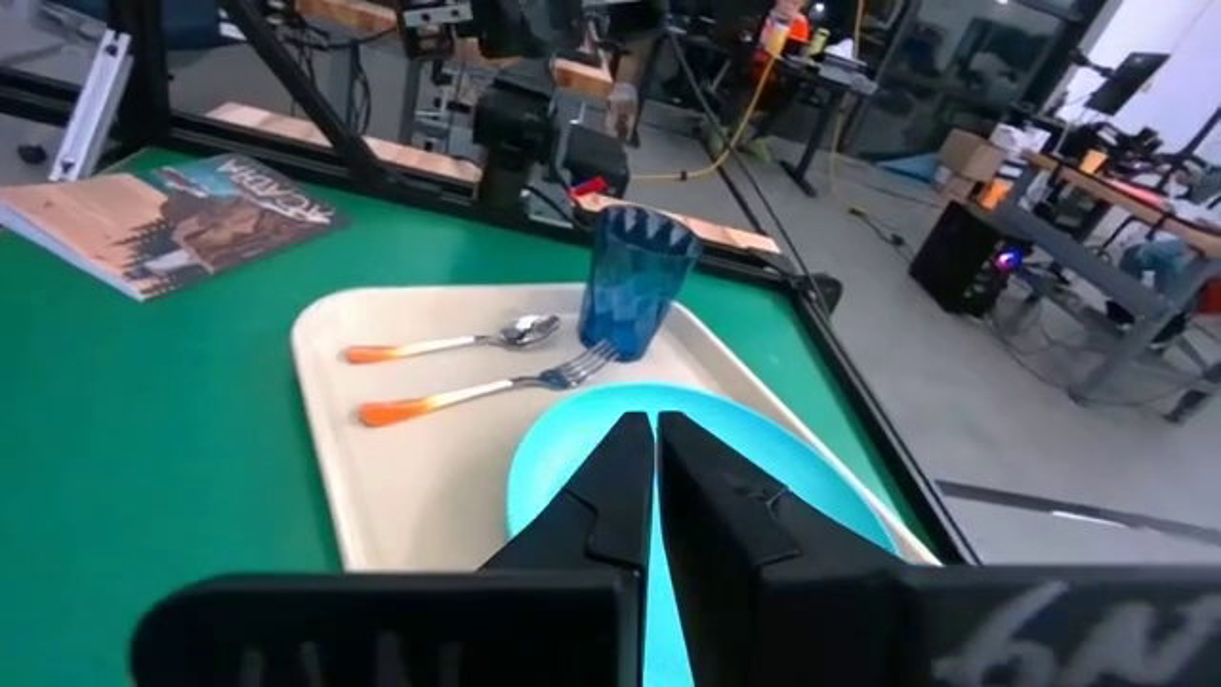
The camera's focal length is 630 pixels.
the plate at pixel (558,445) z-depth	412 millimeters
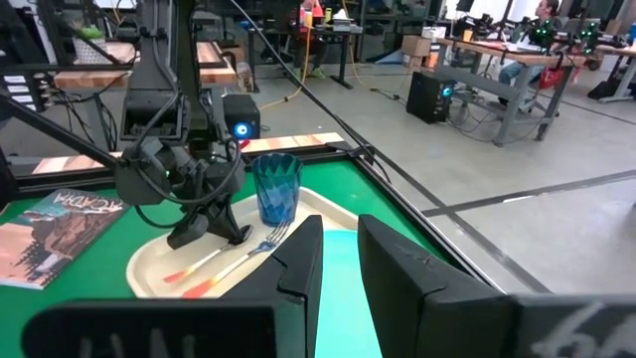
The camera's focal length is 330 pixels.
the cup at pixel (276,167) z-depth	591 millimeters
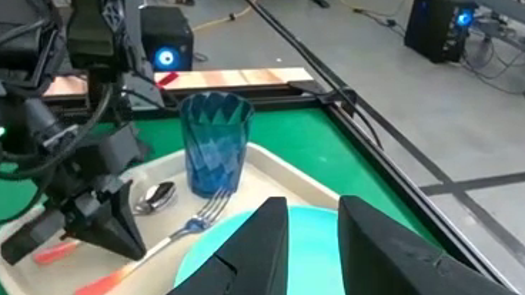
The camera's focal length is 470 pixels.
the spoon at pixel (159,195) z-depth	568 millimeters
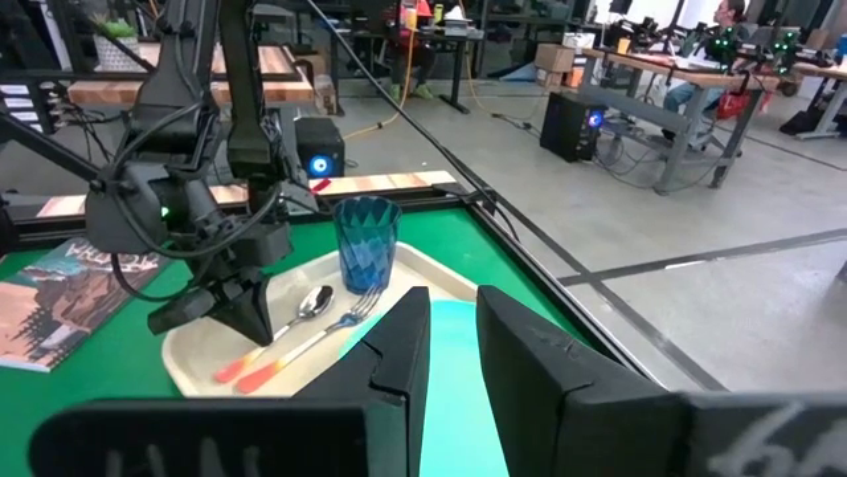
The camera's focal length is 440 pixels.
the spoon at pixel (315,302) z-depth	562 millimeters
